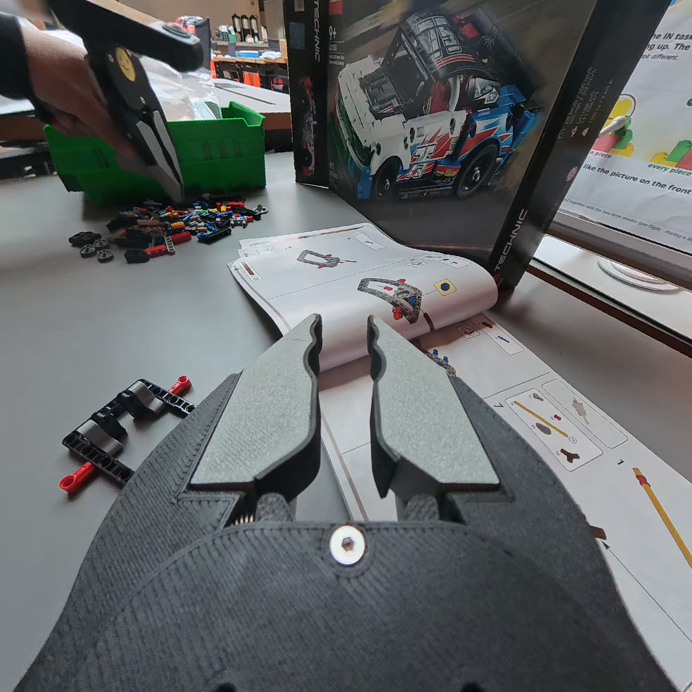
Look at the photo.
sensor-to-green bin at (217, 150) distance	46 centimetres.
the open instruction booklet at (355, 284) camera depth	25 centimetres.
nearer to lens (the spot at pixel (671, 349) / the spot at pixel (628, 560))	The spot at pixel (628, 560).
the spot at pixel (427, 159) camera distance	31 centimetres.
